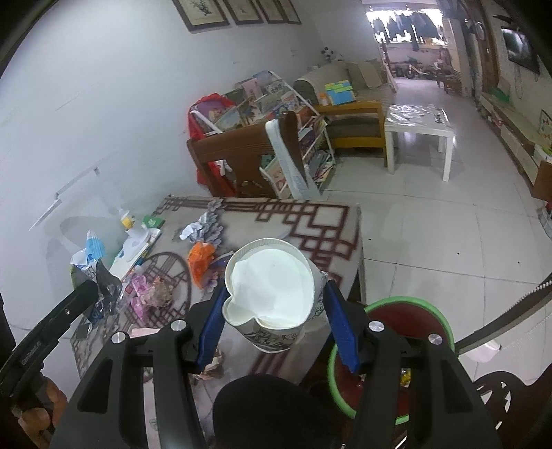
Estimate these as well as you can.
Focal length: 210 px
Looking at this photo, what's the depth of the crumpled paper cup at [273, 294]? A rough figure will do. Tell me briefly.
Roughly 10 cm.
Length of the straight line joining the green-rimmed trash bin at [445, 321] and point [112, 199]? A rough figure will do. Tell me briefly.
Around 118 cm, point to point.
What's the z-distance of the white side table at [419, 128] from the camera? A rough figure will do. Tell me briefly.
Maybe 112 cm.
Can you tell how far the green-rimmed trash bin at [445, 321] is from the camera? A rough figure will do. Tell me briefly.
Somewhere near 27 cm.
